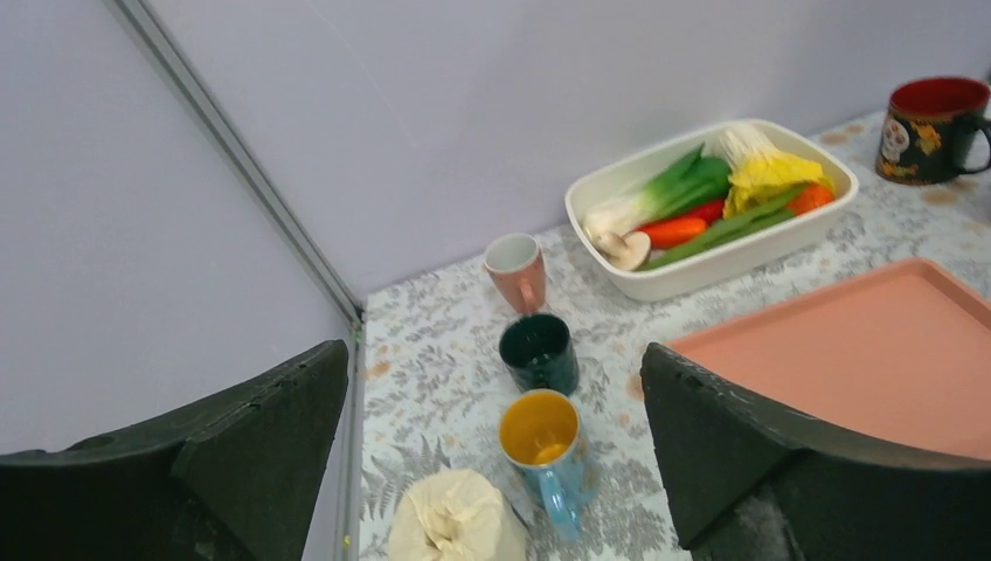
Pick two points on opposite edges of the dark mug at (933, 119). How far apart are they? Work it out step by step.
Actual span ≈ 14.7 cm
Endpoints: (933, 77), (933, 182)
Span in the image = 182 - 77 = 105 px
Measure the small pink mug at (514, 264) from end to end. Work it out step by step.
Actual span ≈ 10.9 cm
Endpoints: (514, 234), (514, 309)
Span in the image = 309 - 234 = 75 px
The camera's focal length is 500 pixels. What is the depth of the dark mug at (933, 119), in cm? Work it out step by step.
Depth = focal length · actual span / span in the image = 500 · 14.7 / 105 = 70.0 cm
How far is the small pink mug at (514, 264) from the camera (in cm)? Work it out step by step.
Depth = focal length · actual span / span in the image = 500 · 10.9 / 75 = 72.7 cm
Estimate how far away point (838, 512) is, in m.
0.06
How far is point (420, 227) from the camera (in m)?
0.85
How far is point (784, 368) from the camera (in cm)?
55.7
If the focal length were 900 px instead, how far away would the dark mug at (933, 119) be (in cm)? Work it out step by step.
Depth = focal length · actual span / span in the image = 900 · 14.7 / 105 = 126.0 cm
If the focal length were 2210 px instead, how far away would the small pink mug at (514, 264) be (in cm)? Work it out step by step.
Depth = focal length · actual span / span in the image = 2210 · 10.9 / 75 = 321.2 cm
